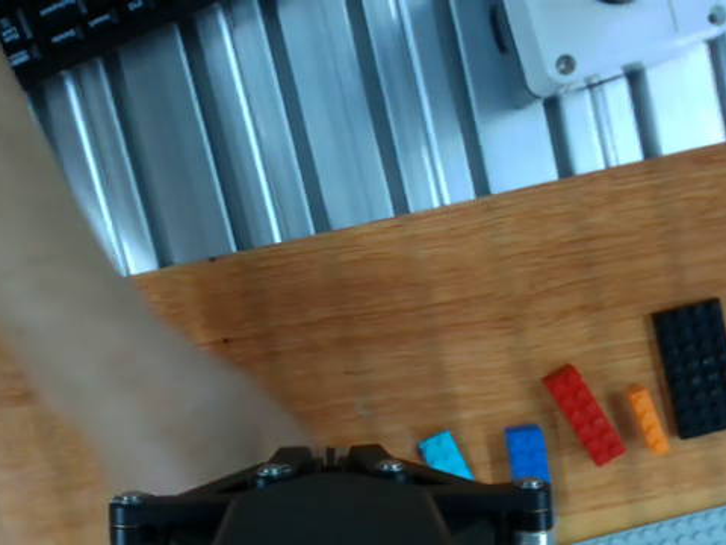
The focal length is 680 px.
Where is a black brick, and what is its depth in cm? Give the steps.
Position in the image: (698, 368)
Edge pixels: (683, 304), (712, 431)
Size in pixels = √((712 - 683)² + (431 - 304)²) = 130 px
Physical size ≈ 6.3 cm
Distance from the camera = focal length · physical size / size in pixels = 680 · 6.3 / 130 = 33.0 cm
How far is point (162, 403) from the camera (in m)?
0.254
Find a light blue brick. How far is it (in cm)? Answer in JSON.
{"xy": [448, 453], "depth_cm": 33.6}
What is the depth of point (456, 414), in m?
0.340
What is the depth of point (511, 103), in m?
0.325
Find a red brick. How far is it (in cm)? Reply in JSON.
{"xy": [584, 412], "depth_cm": 32.7}
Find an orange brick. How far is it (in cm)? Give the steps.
Position in the image: (642, 420)
Edge pixels: (633, 384), (660, 453)
Size in pixels = √((660 - 633)² + (453 - 384)²) = 74 px
Physical size ≈ 3.4 cm
Distance from the camera = focal length · physical size / size in pixels = 680 · 3.4 / 74 = 31.2 cm
